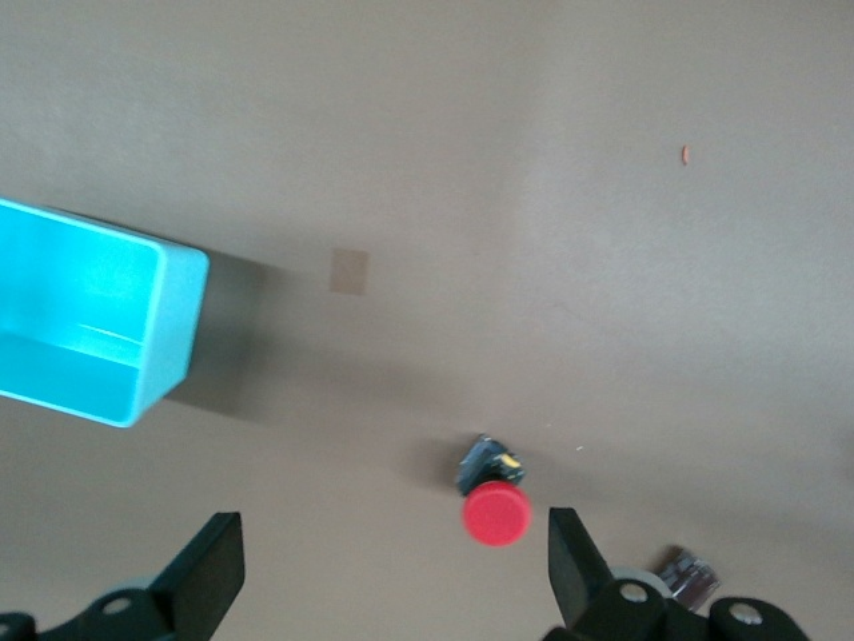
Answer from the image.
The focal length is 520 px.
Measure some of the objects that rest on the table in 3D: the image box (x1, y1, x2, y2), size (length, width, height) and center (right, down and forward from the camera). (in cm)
- bottle with red cap: [456, 434, 531, 546]; [4.0, 3.8, 7.7]; [4.0, 10.3, 32.9] cm

